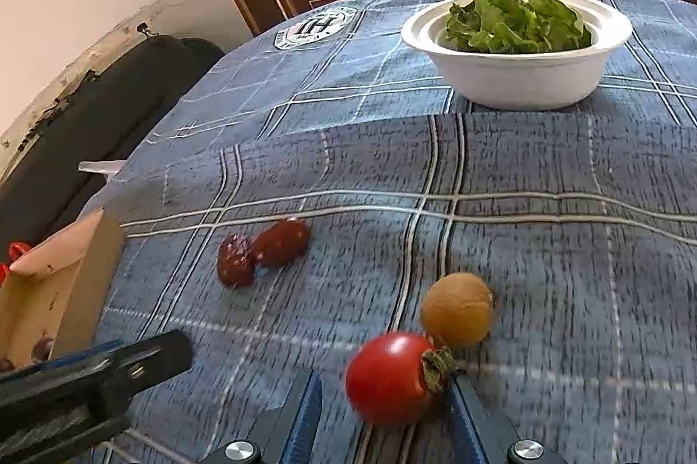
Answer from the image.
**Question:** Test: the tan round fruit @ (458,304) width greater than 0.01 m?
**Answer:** yep

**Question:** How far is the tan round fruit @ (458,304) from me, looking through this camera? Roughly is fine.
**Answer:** I'd estimate 12 cm.

